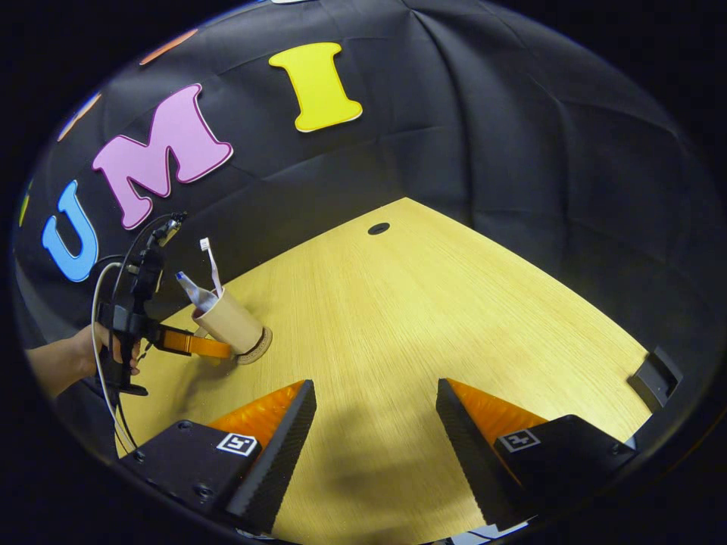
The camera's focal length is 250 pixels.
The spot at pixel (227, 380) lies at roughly 305 millimetres from the camera.
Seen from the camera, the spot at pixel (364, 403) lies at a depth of 216 millimetres.
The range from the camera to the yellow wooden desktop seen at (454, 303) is 289 millimetres.
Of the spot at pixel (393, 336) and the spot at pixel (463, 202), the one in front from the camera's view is the spot at pixel (393, 336).
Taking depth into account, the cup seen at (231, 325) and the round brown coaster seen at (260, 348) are 61 millimetres apart.
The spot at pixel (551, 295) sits 229 millimetres from the camera.
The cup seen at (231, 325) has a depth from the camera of 318 millimetres.
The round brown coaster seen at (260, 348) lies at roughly 339 millimetres from the camera.
